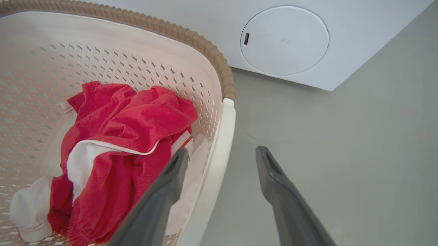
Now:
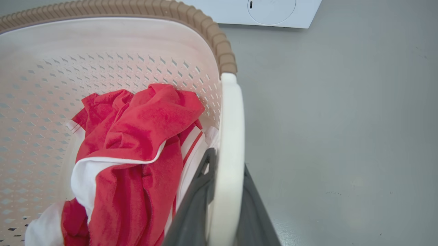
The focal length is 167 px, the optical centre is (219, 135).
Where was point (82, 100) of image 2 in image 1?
[83, 85]
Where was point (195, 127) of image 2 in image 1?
[186, 131]
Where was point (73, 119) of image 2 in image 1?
[68, 100]
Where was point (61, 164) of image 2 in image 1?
[47, 142]
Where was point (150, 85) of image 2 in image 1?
[153, 87]
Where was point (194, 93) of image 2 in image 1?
[192, 102]
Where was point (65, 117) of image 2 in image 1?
[61, 97]
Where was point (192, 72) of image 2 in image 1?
[197, 87]
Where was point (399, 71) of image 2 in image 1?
[347, 117]
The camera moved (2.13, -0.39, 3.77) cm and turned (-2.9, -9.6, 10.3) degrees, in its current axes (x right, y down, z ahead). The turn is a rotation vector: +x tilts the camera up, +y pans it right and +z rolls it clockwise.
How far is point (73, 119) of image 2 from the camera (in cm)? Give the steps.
Same point in image 1: (68, 100)
Lens distortion: too large to triangulate
Estimated depth ≈ 21.5 cm
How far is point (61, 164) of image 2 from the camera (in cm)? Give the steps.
Same point in image 1: (47, 142)
Lens distortion: too large to triangulate
Estimated depth ≈ 21.5 cm
